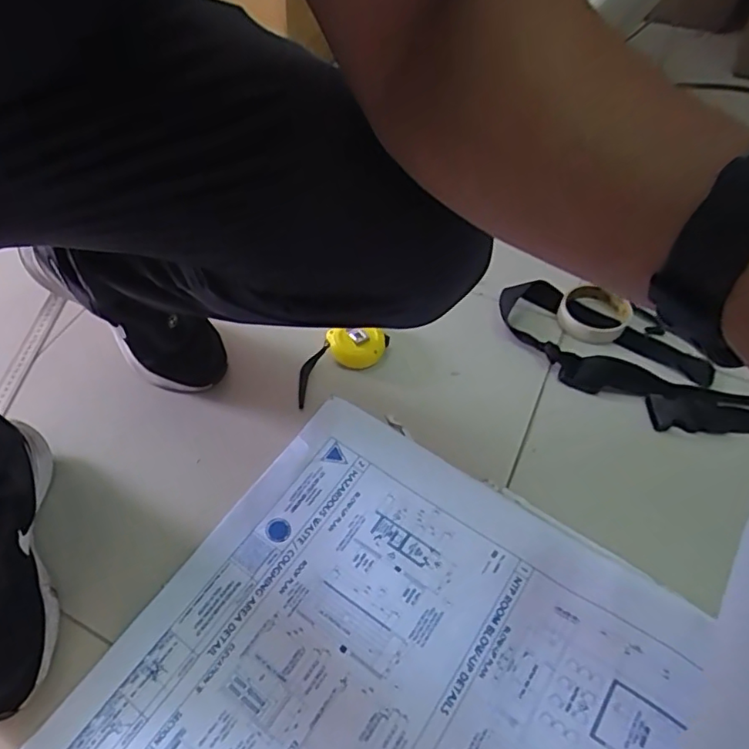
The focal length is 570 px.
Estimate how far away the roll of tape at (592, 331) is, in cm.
72.9
